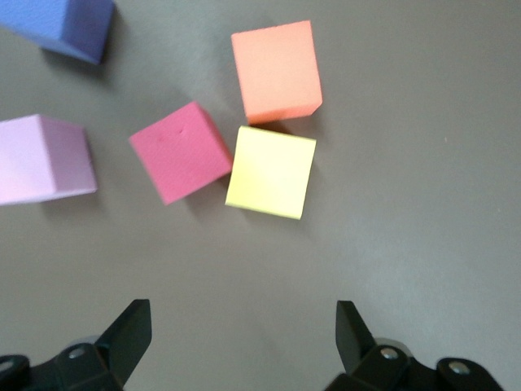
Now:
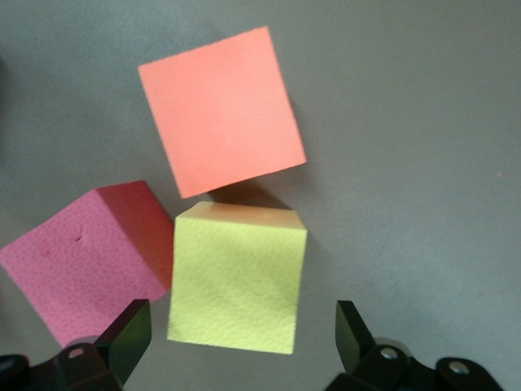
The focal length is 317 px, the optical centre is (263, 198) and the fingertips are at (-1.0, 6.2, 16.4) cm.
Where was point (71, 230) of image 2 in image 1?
[176, 126]
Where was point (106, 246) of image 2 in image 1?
[196, 138]
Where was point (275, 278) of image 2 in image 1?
[294, 173]
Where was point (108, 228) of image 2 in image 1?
[199, 127]
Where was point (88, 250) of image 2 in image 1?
[185, 139]
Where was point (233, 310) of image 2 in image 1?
[267, 188]
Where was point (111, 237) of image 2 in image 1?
[200, 132]
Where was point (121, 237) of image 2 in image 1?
[206, 133]
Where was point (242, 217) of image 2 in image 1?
[280, 134]
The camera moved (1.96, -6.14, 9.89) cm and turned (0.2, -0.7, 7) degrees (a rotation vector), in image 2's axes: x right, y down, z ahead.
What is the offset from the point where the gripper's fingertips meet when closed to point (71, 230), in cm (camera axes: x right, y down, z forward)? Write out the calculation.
Match in image 1: (176, 126)
Lens distortion: small
Without the rotation = (176, 126) rotated by (-0.2, 0.7, -7) degrees = (172, 138)
Parallax in x = 172 − 71 = 101 px
Pixels from centre = 172 − 263 = -91 px
Depth = (focal length × move right − pixels from centre × move ahead) ÷ parallax = (317 × 1.96 − (-91) × 9.89) ÷ 101 = (621.32 − (-899.99)) ÷ 101 = 1521.31 ÷ 101 = 15.1 cm
Right of the camera = (x − centre x) × depth ÷ focal length = (71 − 263) × 15.1 ÷ 317 = -9.1 cm
Down from the camera = (y − centre y) × depth ÷ focal length = (230 − 198) × 15.1 ÷ 317 = 1.5 cm
From the fingertips = (right, down, depth) − fingertips = (-9.1, 1.5, 15.1) − (-1.0, 6.2, 16.4) = (-8.1, -4.7, -1.3) cm
Is that point where the fingertips would close? no
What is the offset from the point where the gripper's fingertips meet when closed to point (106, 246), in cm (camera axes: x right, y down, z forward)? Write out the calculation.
Match in image 1: (196, 138)
Lens distortion: small
Without the rotation = (196, 138) rotated by (-0.2, 0.7, -7) degrees = (193, 148)
Parallax in y = 148 − 246 = -98 px
Pixels from centre = 148 − 198 = -50 px
Depth = (focal length × move down − pixels from centre × move ahead) ÷ parallax = (317 × (-6.14) − (-50) × 9.89) ÷ (-98) = (-1946.38 − (-494.5)) ÷ (-98) = -1451.88 ÷ (-98) = 14.8 cm
Right of the camera = (x − centre x) × depth ÷ focal length = (106 − 263) × 14.8 ÷ 317 = -7.3 cm
Down from the camera = (y − centre y) × depth ÷ focal length = (246 − 198) × 14.8 ÷ 317 = 2.2 cm
From the fingertips = (right, down, depth) − fingertips = (-7.3, 2.2, 14.8) − (-1.0, 6.2, 16.4) = (-6.3, -4.0, -1.6) cm
Is that point where the fingertips would close? no
